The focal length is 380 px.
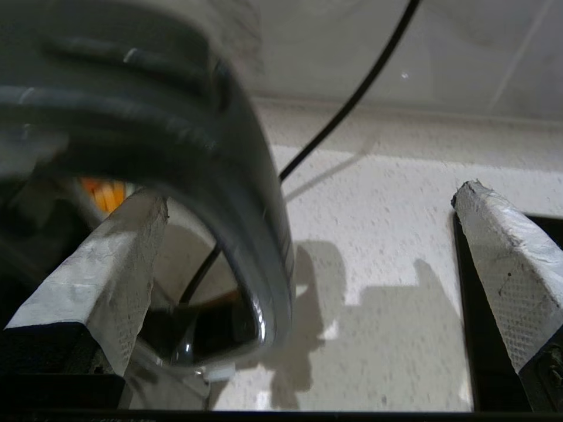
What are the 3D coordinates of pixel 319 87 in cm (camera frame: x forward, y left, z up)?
(31.7, -3.1, 10.3)

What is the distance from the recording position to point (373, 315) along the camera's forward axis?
11.59 inches

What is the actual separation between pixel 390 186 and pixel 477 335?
0.150m

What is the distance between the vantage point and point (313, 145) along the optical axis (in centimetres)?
36.4

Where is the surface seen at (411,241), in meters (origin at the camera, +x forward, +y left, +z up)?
(0.332, -0.113, -0.026)

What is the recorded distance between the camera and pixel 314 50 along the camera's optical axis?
11.40 inches

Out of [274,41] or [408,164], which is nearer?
[274,41]

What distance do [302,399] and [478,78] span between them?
0.276 metres

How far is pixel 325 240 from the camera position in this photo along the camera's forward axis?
333mm

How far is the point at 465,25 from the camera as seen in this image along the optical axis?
267 millimetres

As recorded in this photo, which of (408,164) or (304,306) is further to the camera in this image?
(408,164)

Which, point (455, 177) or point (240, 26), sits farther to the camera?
point (455, 177)

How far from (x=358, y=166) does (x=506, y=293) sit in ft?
0.936

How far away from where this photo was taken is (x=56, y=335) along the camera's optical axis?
7.1 cm

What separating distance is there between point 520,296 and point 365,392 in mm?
203

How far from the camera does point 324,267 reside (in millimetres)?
316

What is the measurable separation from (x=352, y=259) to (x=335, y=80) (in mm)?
150

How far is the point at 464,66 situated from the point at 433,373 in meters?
0.230

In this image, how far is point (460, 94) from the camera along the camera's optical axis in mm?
312

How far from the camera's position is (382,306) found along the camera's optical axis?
0.980ft

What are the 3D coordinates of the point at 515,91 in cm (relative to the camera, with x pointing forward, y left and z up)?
(30.6, -18.8, 9.7)
